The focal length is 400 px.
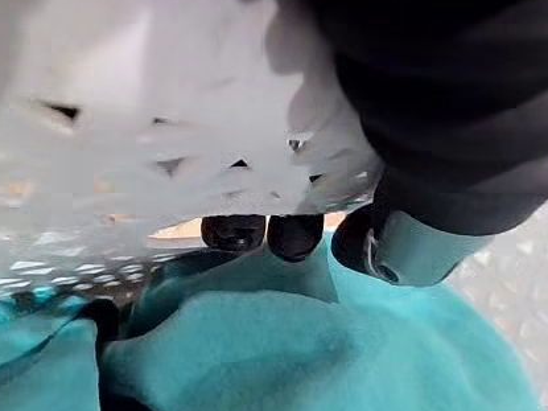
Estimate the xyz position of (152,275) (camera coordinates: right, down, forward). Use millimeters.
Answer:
(-38, 21, 125)

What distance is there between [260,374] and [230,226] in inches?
1.42

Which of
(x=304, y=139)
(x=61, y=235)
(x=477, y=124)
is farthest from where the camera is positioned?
(x=61, y=235)

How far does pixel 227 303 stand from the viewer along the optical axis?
0.345ft

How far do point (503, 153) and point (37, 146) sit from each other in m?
0.070

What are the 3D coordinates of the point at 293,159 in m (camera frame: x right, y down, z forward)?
(0.004, -0.009, 0.081)

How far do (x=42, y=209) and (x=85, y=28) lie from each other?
1.99 inches

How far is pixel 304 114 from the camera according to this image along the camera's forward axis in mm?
71

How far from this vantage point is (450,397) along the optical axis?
10.6 centimetres

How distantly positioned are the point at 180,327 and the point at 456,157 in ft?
0.248

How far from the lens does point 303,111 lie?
70 mm

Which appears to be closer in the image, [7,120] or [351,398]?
[7,120]

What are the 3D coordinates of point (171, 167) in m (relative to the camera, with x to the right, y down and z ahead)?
(-0.020, -0.007, 0.077)

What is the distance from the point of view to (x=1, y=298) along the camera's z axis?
125 millimetres

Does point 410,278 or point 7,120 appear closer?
point 7,120

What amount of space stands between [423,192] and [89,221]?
7.4cm

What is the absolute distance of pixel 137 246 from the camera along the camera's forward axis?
110 mm

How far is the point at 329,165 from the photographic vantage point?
0.278 ft

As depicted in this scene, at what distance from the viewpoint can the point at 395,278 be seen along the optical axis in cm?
8.8

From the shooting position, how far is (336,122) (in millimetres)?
75

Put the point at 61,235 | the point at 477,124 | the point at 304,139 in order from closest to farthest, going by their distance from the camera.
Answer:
the point at 477,124 < the point at 304,139 < the point at 61,235
